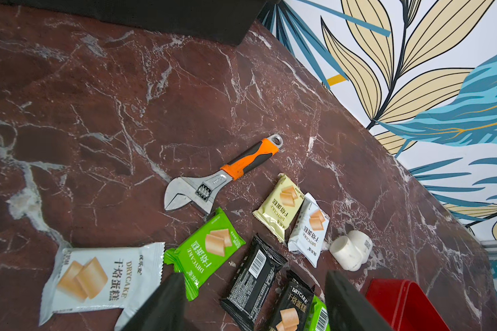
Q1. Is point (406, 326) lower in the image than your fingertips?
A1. Yes.

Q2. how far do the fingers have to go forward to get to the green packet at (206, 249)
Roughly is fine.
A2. Looking down the gripper's axis, the fingertips are behind the green packet at (206, 249) by 4 in.

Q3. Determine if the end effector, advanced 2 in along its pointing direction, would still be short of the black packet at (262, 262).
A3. Yes.

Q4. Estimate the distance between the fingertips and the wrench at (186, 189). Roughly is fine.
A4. Distance from the claw tips to the wrench at (186, 189) is estimated at 7 in.

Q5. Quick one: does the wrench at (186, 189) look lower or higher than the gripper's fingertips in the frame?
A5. In the frame, the wrench at (186, 189) appears higher than the gripper's fingertips.

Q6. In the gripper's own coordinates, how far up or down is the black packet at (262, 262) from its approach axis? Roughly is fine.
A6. In gripper coordinates, the vertical correction needed to align with the black packet at (262, 262) is 6 in down.

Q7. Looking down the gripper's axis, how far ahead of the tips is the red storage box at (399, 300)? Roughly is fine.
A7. Along the tool axis, the red storage box at (399, 300) sits beyond the tool tip by 5 in.

